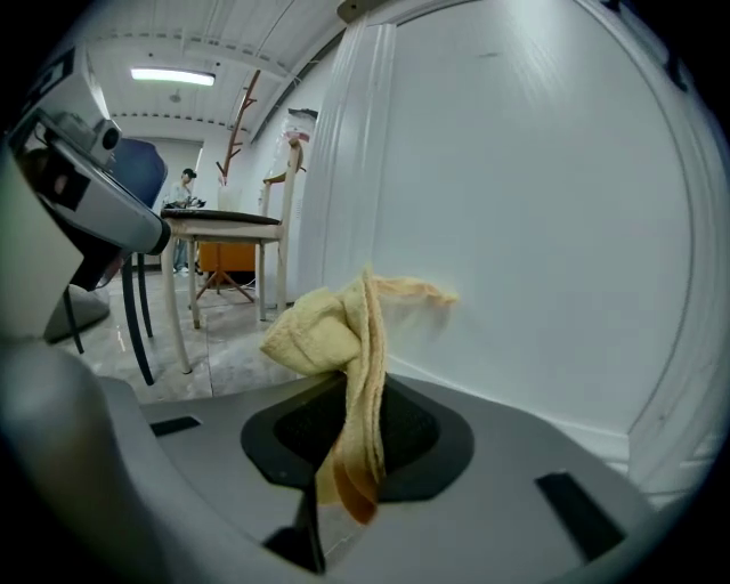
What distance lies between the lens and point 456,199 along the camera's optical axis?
0.256ft

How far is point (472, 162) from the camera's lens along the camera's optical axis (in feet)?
0.227

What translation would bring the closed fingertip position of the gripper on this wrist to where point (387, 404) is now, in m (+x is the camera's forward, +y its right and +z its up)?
(-0.025, 0.019, -0.009)

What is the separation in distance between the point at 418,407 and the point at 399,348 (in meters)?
0.047

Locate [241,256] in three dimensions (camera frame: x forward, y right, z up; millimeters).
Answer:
(1410, -1162, 303)

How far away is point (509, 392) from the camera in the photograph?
0.065 m

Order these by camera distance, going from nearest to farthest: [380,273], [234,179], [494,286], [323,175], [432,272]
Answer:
[494,286], [432,272], [380,273], [323,175], [234,179]

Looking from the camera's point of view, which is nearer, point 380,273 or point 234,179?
point 380,273

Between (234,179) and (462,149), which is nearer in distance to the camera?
(462,149)

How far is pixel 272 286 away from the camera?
933 mm

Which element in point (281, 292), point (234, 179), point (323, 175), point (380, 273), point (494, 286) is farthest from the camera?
point (234, 179)

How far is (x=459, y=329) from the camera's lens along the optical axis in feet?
0.273

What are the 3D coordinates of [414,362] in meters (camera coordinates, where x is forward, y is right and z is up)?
(0.102, 0.031, -0.047)

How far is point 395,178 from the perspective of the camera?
100 mm

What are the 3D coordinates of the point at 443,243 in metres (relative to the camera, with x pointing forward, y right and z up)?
(0.086, 0.042, 0.024)

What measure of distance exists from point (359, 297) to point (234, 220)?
1.496ft

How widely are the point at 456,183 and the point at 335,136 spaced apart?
127 millimetres

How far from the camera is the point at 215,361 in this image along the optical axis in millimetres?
419

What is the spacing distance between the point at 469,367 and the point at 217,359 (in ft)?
2.156

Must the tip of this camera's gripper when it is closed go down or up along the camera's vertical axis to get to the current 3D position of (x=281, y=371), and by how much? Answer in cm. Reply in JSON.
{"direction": "down", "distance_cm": 19.2}

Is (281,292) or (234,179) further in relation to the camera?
(234,179)

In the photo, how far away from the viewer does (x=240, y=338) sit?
584 mm

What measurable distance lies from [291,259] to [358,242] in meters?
0.995

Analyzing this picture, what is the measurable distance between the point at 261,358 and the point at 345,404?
53.6 centimetres

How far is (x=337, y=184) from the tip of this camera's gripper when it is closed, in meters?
0.144

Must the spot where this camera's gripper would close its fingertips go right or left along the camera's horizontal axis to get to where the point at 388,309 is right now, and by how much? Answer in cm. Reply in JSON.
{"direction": "right", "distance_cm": 2.3}

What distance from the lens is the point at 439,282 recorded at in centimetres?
8.9
